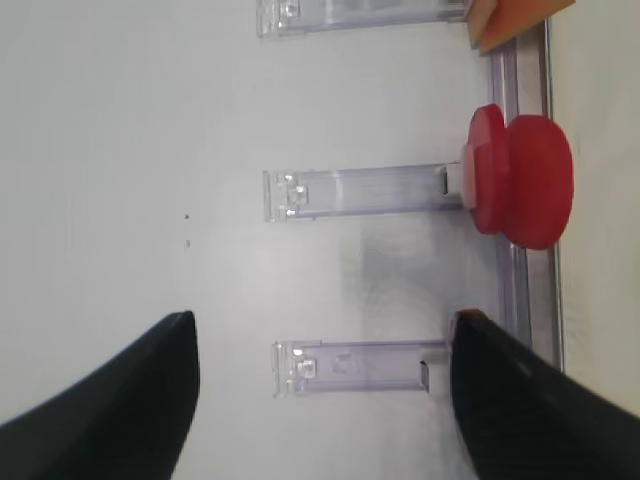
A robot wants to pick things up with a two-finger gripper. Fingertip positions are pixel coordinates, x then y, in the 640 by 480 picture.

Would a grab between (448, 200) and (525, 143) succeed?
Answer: Yes

